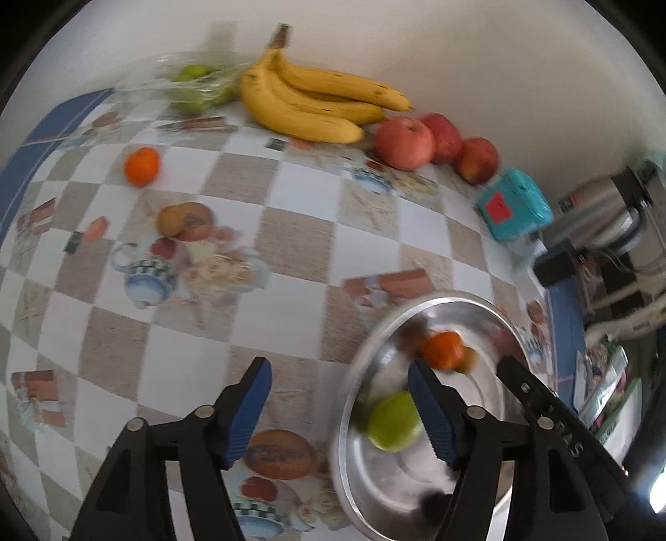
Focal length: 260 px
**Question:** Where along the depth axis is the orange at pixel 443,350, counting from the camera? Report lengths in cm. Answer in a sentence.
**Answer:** From the viewpoint of this photo, the orange at pixel 443,350 is 18.6 centimeters away.

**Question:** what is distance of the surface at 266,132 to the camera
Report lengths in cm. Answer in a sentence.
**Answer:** In camera coordinates, the surface at 266,132 has a depth of 24.8 centimeters.

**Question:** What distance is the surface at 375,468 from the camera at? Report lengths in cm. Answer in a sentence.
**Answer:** In this image, the depth of the surface at 375,468 is roughly 16.6 centimeters.

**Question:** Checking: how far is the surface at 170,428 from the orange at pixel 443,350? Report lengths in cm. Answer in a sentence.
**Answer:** The orange at pixel 443,350 lies at a distance from the surface at 170,428 of about 18.6 centimeters.

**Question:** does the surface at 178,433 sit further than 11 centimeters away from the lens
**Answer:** no

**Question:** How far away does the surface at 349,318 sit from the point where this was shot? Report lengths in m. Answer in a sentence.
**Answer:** The surface at 349,318 appears at a camera distance of 0.204 meters.

